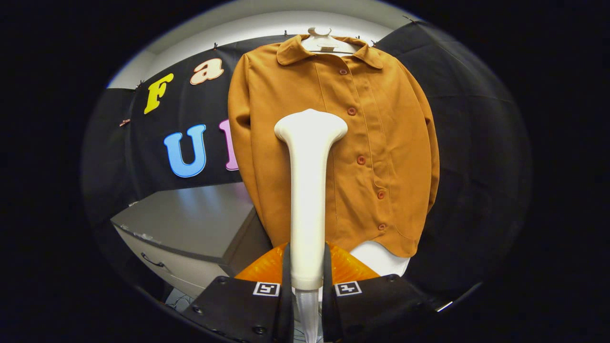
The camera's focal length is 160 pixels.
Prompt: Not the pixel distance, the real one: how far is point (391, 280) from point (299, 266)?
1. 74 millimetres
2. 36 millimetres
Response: 1

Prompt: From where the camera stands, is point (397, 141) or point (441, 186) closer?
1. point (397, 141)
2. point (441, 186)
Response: 1

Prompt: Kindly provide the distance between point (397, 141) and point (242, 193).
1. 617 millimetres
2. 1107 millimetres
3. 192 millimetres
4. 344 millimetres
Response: 4

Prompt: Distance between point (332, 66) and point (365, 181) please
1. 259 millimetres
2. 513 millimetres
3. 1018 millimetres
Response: 1

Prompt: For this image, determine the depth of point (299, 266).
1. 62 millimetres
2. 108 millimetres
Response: 2

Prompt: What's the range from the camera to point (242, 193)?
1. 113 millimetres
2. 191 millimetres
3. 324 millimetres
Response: 3

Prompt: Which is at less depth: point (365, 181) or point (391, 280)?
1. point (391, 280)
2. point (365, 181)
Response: 1

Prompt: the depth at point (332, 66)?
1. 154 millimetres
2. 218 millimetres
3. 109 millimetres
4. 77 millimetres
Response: 2

